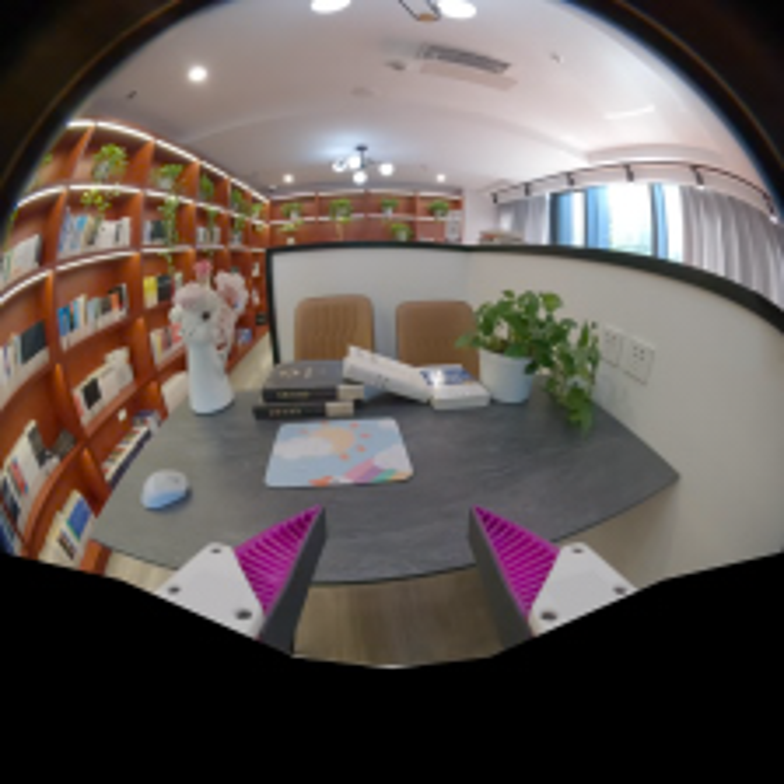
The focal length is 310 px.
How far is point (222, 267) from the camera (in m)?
2.759
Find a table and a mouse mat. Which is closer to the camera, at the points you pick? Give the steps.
Table: at (456, 509), depth: about 43.2 cm
Mouse mat: at (341, 449), depth: about 56.7 cm
Comparison: 43.2 < 56.7
Closer to the camera: table
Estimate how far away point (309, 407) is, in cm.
67.6
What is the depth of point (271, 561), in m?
0.096
